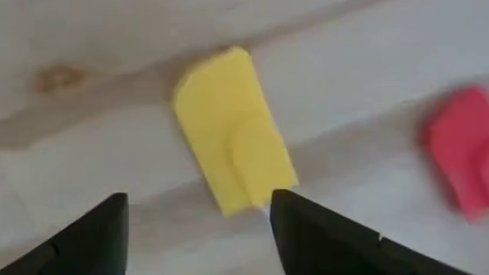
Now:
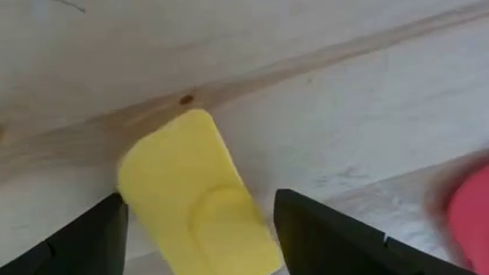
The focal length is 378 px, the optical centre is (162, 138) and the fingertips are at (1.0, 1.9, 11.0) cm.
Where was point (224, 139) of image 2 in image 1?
[257, 74]
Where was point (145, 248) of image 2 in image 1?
[193, 173]
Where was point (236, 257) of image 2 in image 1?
[264, 174]
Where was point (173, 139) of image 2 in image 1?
[218, 74]
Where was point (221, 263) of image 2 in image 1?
[253, 180]
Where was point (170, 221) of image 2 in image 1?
[214, 145]
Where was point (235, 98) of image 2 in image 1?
[261, 46]
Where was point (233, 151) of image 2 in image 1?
[263, 85]
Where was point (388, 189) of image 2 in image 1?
[379, 124]
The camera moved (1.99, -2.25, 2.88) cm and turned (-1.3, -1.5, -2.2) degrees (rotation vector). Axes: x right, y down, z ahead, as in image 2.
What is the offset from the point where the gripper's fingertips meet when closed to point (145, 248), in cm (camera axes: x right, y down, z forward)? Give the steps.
In image 1: (193, 173)
Lens distortion: small
Corrected for the turn = (193, 173) rotated by (1.3, 1.5, 2.2) degrees = (202, 166)
Shift in y = 166 − 248 = -82 px
Pixels from centre = 166 − 138 = 28 px
Depth = (focal length × move down − pixels from centre × move ahead) / shift = (378 × (-2.25) − 28 × 2.88) / (-82) = (-850.5 − 80.64) / (-82) = -931.14 / (-82) = 11.4 cm
Right of the camera = (x − centre x) × depth / focal length = (145 − 162) × 11.4 / 378 = -0.5 cm
Down from the camera = (y − centre y) × depth / focal length = (248 − 138) × 11.4 / 378 = 3.3 cm
Offset = (right, down, depth) − fingertips = (-0.5, 3.3, 11.4) − (1.0, 1.9, 11.0) = (-1.5, 1.4, 0.4) cm
Would the fingertips close on that exact spot? maybe
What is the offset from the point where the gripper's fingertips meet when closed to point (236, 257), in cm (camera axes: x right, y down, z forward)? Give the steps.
In image 1: (264, 174)
Lens distortion: small
Corrected for the turn = (264, 174) rotated by (1.3, 1.5, 2.2) degrees = (273, 170)
Shift in y = 170 − 257 = -87 px
Pixels from centre = 170 − 138 = 32 px
Depth = (focal length × move down − pixels from centre × move ahead) / shift = (378 × (-2.25) − 32 × 2.88) / (-87) = (-850.5 − 92.16) / (-87) = -942.66 / (-87) = 10.8 cm
Right of the camera = (x − centre x) × depth / focal length = (236 − 162) × 10.8 / 378 = 2.1 cm
Down from the camera = (y − centre y) × depth / focal length = (257 − 138) × 10.8 / 378 = 3.4 cm
Offset = (right, down, depth) − fingertips = (2.1, 3.4, 10.8) − (1.0, 1.9, 11.0) = (1.1, 1.5, -0.2) cm
Would the fingertips close on that exact spot? maybe
